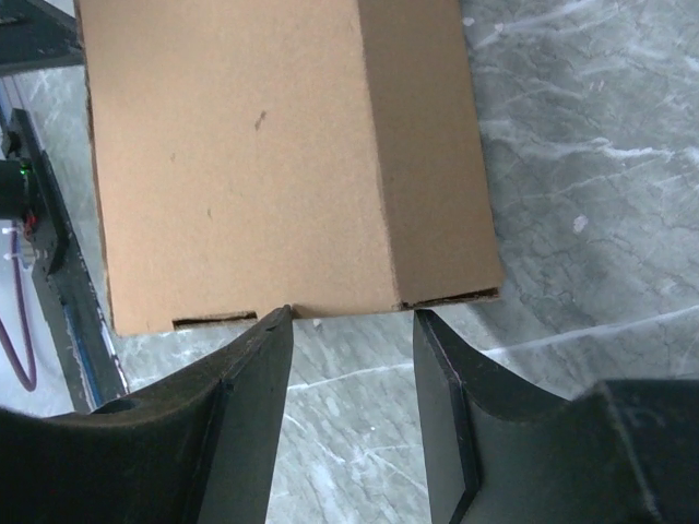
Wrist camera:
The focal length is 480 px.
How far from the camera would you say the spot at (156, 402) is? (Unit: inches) It's 3.0 inches away.
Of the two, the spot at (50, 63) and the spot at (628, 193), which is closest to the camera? Should be the spot at (628, 193).
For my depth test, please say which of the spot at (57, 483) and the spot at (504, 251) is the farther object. The spot at (504, 251) is further.
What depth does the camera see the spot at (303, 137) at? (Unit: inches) Maybe 5.7 inches.
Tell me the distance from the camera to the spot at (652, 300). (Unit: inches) The camera is 5.3 inches from the spot at (652, 300).
